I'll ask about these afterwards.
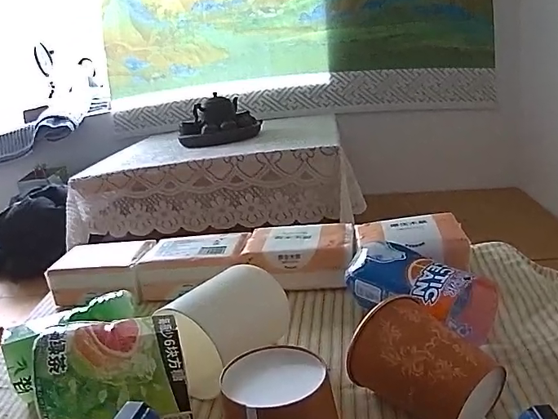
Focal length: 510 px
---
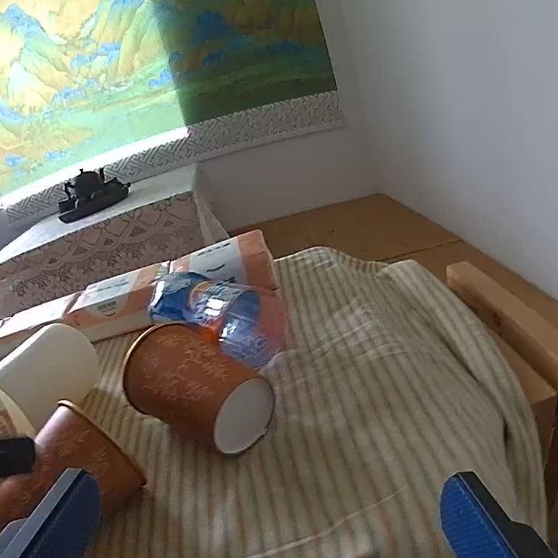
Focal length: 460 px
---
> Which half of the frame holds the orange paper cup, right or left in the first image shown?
right
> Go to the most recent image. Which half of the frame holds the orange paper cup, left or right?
left
